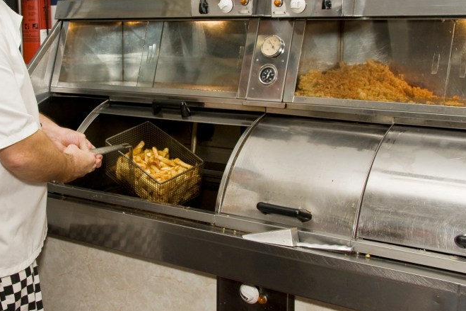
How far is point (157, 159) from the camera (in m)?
2.172
